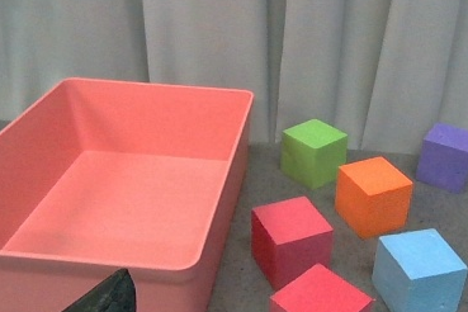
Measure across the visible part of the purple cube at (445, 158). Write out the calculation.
Physical size ≈ 7.9 cm
Edge pixels: (438, 185), (455, 127)
Apparent size = √((455 − 438)² + (185 − 127)²) = 60 px
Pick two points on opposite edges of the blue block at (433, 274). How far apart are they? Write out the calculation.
Physical size ≈ 8.9 cm
Edge pixels: (375, 283), (467, 269)
Apparent size = √((467 − 375)² + (283 − 269)²) = 93 px
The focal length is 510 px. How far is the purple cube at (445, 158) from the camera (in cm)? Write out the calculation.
Distance from the camera = focal length × physical size ÷ apparent size = 510 × 7.9 ÷ 60 = 67.2 cm
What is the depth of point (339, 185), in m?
0.577
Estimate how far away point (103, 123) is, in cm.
66.2
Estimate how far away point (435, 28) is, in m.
0.625
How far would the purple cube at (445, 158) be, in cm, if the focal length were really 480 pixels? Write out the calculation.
Distance from the camera = focal length × physical size ÷ apparent size = 480 × 7.9 ÷ 60 = 63.2 cm
